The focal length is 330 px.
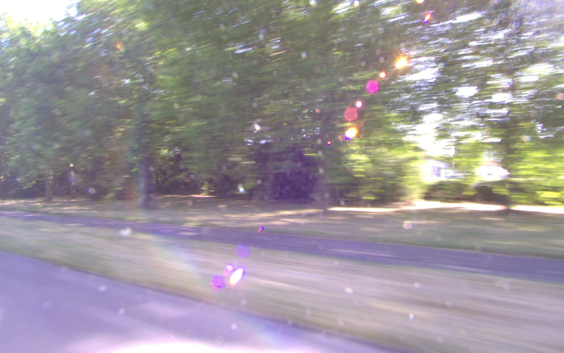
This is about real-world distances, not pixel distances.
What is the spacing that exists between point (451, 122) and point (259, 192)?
67.8 feet

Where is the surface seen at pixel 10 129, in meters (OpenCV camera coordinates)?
(-21.68, -3.54, 27.36)

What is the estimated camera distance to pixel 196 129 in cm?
1207

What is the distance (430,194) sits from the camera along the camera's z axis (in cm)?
2916

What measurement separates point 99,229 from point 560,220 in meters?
17.6

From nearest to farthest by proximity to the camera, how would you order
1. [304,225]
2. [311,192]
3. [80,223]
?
1. [304,225]
2. [80,223]
3. [311,192]

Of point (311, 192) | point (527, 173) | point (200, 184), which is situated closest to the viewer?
point (527, 173)

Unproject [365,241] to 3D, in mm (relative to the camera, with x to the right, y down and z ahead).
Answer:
(2351, 1740, 9228)

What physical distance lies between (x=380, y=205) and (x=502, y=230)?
12100mm

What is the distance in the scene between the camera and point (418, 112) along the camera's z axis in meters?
10.5

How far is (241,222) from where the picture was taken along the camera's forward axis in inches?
538

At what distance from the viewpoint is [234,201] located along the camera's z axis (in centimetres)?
2970

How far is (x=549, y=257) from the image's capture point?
273 inches

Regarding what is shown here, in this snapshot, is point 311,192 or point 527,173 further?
point 311,192

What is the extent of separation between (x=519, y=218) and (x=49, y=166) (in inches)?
941

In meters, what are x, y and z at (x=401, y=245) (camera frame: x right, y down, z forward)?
(3.13, 1.74, 8.61)

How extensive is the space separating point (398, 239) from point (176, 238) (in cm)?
626

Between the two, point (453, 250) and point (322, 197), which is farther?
point (322, 197)

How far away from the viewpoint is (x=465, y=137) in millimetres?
18963

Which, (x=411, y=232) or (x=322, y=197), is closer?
(x=411, y=232)

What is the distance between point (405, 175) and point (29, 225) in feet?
74.8

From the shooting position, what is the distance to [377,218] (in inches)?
562

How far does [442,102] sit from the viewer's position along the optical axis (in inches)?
431
